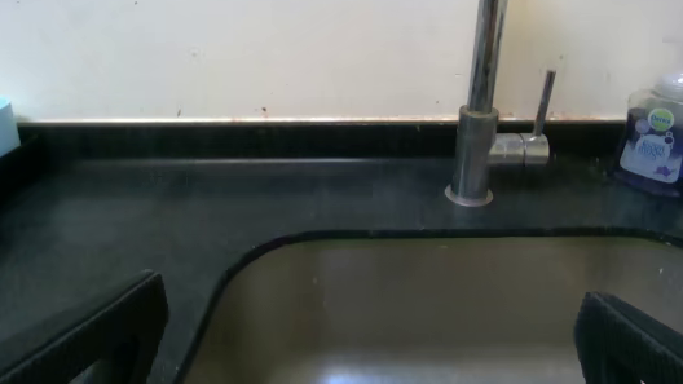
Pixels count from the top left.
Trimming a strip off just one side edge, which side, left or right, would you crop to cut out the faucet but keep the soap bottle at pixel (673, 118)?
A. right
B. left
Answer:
B
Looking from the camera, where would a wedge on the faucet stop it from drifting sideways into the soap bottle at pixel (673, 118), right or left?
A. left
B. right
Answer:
B
